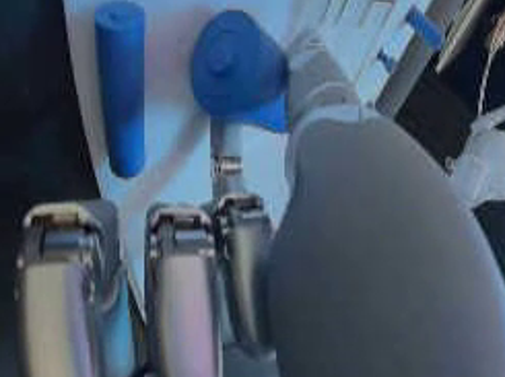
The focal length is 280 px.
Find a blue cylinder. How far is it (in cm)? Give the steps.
Pixel: (118, 85)
Edge pixels: (120, 1), (120, 176)
Size in the image = 176 - 1 = 175 px
Actual size ≈ 4.8 cm
Distance = focal length × actual size / size in the image = 280 × 4.8 / 175 = 7.7 cm
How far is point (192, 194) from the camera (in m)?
0.170
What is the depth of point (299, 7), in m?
0.136
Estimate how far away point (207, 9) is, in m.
0.097
